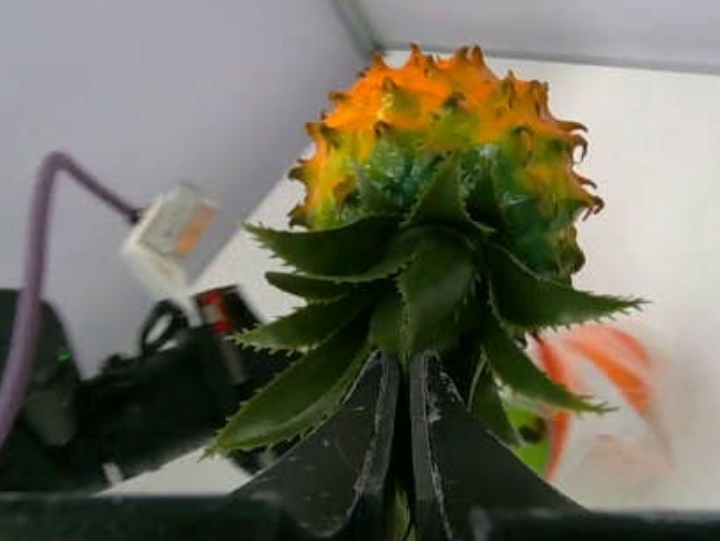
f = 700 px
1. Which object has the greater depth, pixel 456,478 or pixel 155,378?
pixel 155,378
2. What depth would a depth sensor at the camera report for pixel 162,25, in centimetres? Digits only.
82.3
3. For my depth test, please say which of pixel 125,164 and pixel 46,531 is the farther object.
pixel 125,164
